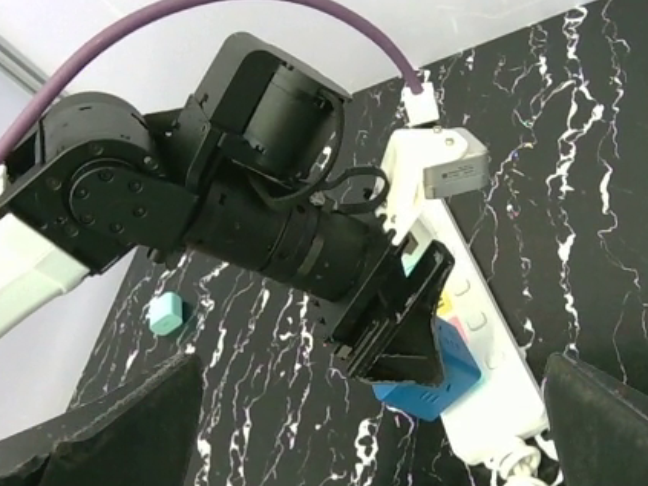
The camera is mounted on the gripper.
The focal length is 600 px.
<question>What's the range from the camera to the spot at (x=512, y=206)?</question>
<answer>59.0 cm</answer>
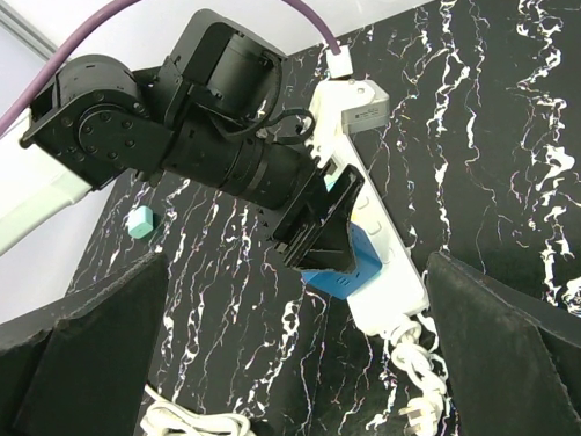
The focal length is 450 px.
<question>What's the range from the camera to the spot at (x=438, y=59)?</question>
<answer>63.8 cm</answer>
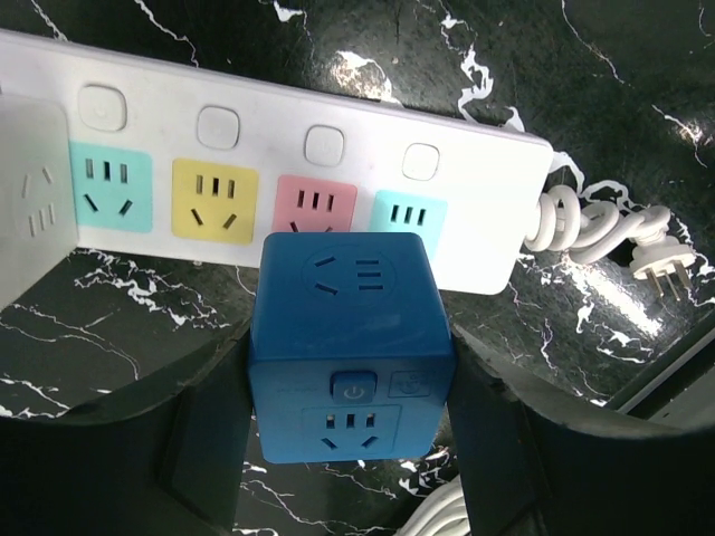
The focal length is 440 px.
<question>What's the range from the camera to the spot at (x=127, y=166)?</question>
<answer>17.0 cm</answer>
